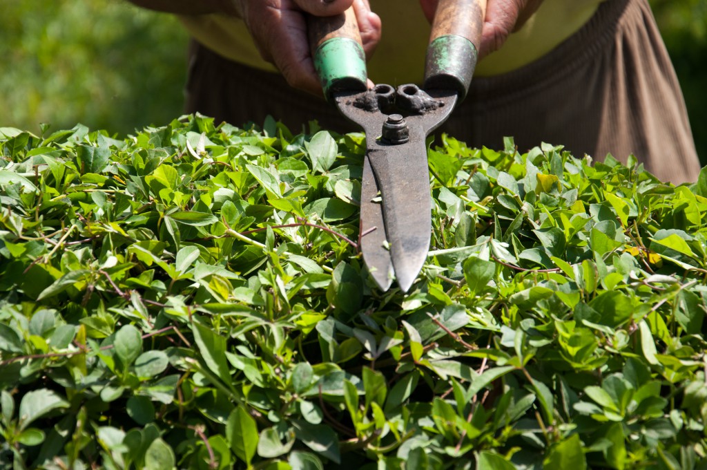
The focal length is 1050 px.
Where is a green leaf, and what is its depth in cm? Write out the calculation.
Position in the image: (212, 350)
Edges: (197, 321), (229, 383)
Size in pixels = √((229 - 197)² + (383 - 321)²) = 70 px
True size ≈ 4.6 cm
Distance = focal length · true size / size in pixels = 1050 · 4.6 / 70 = 69.0 cm
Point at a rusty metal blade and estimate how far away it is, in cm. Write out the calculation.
Position in the image: (405, 202)
Edges: (409, 287), (411, 128)
Size in pixels = √((411 - 409)² + (287 - 128)²) = 159 px
True size ≈ 11.8 cm
Distance = focal length · true size / size in pixels = 1050 · 11.8 / 159 = 77.9 cm
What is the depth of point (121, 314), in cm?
73.3
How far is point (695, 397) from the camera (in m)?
0.680
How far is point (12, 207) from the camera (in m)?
0.795
